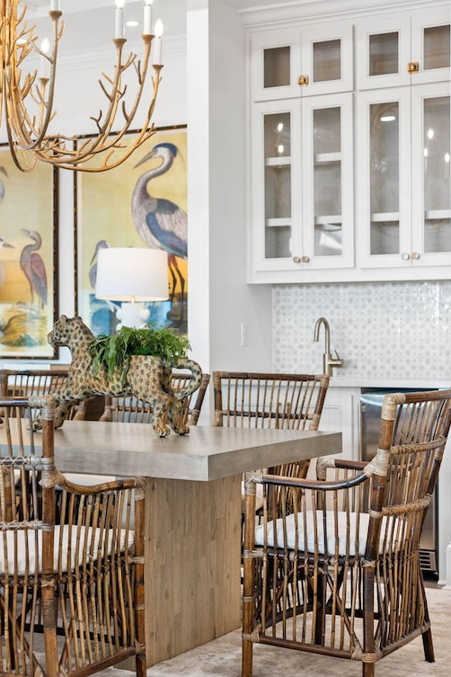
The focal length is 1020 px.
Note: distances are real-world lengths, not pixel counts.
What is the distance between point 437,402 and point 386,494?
0.33 m

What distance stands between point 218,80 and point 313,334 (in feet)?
4.56

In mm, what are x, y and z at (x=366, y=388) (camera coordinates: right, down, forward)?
(660, 234, 4778)

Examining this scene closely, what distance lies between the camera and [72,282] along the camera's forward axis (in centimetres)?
592

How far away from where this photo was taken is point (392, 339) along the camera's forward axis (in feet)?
17.0

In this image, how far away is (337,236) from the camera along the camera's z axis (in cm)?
496

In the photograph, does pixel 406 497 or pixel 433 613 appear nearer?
pixel 406 497

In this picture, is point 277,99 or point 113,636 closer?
point 113,636

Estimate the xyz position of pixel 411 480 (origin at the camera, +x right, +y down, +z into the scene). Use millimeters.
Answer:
(540, 413, 2985)

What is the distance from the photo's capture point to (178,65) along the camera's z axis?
5.65m

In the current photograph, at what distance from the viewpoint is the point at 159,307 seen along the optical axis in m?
5.61

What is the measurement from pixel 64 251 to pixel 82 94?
91 centimetres

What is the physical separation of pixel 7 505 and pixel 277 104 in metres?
2.84

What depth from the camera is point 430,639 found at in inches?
126

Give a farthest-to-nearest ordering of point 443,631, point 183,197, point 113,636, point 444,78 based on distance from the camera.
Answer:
point 183,197, point 444,78, point 443,631, point 113,636

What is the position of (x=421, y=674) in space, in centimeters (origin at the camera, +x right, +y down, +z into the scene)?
(59, 102, 311)

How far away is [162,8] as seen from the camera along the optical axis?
502cm

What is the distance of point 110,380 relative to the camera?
324 cm

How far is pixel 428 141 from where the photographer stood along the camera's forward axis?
4.75 meters

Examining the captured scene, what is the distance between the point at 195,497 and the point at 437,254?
6.29 ft

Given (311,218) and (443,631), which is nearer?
(443,631)

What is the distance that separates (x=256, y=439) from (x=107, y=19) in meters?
2.87

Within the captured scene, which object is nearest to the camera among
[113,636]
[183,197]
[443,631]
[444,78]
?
[113,636]
